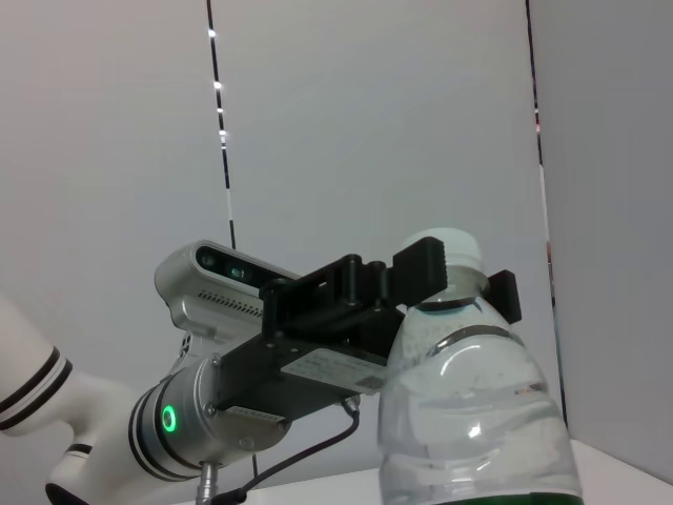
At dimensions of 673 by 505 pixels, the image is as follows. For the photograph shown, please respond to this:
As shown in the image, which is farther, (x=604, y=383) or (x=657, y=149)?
(x=604, y=383)

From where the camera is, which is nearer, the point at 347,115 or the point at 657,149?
the point at 657,149

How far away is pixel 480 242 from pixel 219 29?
16.05 inches

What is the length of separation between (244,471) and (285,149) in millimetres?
395

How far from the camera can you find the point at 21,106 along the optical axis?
0.70 m

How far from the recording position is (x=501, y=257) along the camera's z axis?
819 mm

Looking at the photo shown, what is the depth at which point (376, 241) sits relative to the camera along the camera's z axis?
785 millimetres

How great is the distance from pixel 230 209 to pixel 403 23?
31.2 centimetres

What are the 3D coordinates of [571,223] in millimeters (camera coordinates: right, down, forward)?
(278, -37, 781)

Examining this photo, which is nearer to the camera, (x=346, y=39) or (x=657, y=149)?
(x=657, y=149)

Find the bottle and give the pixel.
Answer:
(478,422)

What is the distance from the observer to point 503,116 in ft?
2.68

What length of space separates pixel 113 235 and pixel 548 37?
572 mm

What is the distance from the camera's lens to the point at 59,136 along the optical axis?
2.332 feet

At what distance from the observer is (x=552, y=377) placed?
2.743 ft

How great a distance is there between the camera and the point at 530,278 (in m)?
0.83

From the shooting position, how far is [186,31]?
736 millimetres

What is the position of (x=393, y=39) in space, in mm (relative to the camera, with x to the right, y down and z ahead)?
(62, -263, 785)
